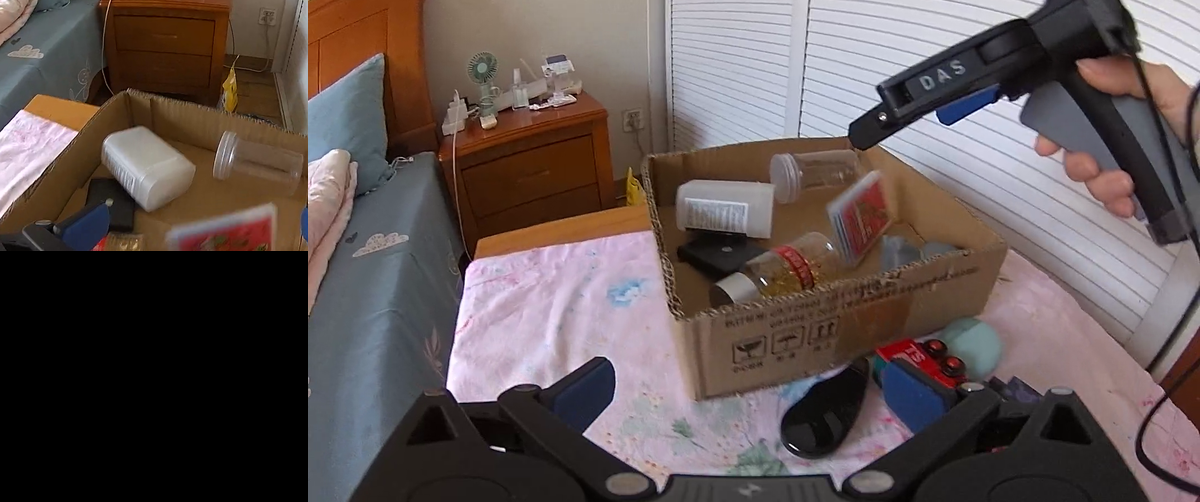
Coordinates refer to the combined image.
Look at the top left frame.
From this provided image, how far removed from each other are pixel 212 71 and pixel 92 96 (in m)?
0.483

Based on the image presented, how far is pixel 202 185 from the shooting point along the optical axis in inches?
12.66

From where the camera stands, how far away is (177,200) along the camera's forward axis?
12.15 inches

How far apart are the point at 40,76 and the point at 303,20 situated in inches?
41.09

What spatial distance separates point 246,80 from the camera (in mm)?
1452

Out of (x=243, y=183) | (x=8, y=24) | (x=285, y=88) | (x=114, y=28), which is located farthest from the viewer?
(x=285, y=88)

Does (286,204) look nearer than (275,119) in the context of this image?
Yes

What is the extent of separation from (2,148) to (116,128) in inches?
7.27

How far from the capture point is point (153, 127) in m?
0.377

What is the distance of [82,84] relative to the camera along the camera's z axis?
1027 millimetres

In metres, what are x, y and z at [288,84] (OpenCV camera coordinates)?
(0.621, -0.199, 1.292)

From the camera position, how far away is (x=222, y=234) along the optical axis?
220 mm

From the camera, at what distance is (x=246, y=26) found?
1.362 m

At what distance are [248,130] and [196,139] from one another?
0.069m

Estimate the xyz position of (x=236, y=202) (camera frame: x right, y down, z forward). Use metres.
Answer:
(0.085, 0.081, 0.300)

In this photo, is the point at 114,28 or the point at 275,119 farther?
the point at 275,119

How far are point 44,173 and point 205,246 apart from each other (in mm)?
162

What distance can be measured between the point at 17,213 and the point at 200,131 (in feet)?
0.716

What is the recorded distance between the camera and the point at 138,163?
28.8 centimetres

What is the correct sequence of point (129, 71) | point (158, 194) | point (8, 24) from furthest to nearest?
1. point (129, 71)
2. point (8, 24)
3. point (158, 194)

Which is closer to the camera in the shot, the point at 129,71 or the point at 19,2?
the point at 19,2

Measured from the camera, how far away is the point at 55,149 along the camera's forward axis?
39.5 cm

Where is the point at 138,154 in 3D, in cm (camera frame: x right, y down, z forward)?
(-1.6, 2.8, 29.5)
